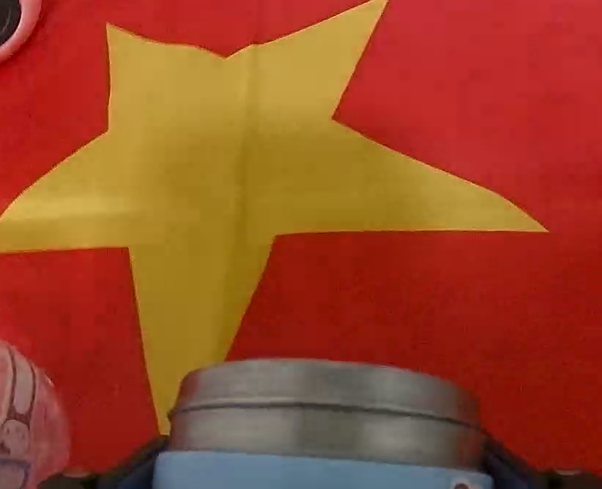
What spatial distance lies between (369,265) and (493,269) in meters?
0.045

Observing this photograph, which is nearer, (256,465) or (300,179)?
(256,465)

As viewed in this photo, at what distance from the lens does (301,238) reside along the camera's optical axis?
0.202m

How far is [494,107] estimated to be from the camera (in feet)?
0.735

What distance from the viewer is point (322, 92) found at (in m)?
0.239

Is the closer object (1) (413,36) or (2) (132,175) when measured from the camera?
(2) (132,175)

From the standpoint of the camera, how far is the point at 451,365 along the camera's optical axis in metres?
0.172

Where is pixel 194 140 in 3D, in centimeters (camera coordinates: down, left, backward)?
(-4.6, 4.6, -23.3)

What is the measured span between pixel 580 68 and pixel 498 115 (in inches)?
2.38

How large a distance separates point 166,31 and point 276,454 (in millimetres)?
252

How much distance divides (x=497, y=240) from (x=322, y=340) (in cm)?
7.4

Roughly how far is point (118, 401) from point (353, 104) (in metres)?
0.154

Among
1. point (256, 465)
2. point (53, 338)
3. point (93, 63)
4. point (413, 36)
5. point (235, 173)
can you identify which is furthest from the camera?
point (93, 63)

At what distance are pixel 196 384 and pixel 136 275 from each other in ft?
0.344

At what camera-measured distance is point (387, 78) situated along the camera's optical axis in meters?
0.239

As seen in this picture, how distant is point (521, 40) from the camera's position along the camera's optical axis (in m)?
0.245

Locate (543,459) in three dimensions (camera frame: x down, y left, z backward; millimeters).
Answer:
(68, -78, -153)

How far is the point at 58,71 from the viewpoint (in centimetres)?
27.7

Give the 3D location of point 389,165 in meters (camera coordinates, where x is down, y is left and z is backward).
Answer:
(-0.032, -0.035, -0.214)

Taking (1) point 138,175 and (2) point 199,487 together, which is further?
(1) point 138,175

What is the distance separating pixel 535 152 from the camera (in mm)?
210

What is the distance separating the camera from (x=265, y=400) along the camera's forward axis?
98mm

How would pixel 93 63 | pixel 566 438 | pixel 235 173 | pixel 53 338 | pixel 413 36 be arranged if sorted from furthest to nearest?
pixel 93 63 → pixel 413 36 → pixel 235 173 → pixel 53 338 → pixel 566 438
